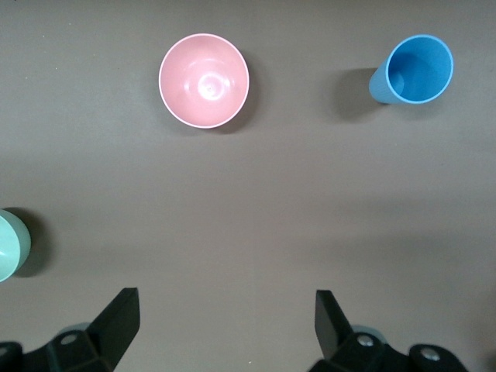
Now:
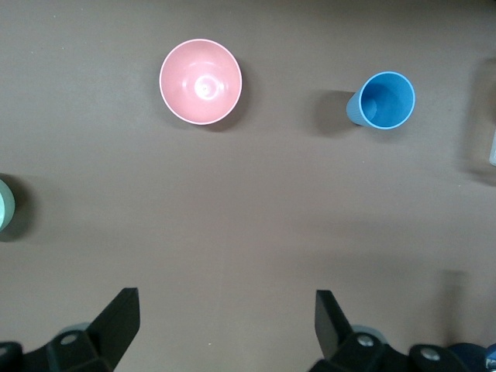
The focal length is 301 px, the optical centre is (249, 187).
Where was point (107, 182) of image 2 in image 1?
[120, 203]
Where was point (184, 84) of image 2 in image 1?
[186, 87]
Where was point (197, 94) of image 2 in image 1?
[201, 95]
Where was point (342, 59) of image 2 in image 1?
[358, 32]
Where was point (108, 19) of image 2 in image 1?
[98, 30]
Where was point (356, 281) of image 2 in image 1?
[403, 278]
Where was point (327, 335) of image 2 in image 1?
on the gripper
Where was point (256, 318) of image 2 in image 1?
[296, 329]
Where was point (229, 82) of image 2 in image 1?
[234, 77]
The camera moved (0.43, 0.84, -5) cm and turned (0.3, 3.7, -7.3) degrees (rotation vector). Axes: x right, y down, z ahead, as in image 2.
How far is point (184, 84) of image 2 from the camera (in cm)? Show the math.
Same point in image 1: (186, 87)
Lens distortion: small
Corrected for the turn = (186, 87) rotated by (-0.3, -3.7, 7.3) degrees = (179, 79)
Shift in x = 179 - 184 = -5 px, too small to triangulate
Depth by eye ≈ 52.3 cm
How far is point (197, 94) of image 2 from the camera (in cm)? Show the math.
Same point in image 1: (201, 95)
Lens distortion: small
Corrected for the turn = (201, 95) rotated by (-0.3, -3.7, 7.3) degrees = (193, 89)
Shift in y = 89 - 94 = -5 px, too small to triangulate
Depth by eye ≈ 53.2 cm
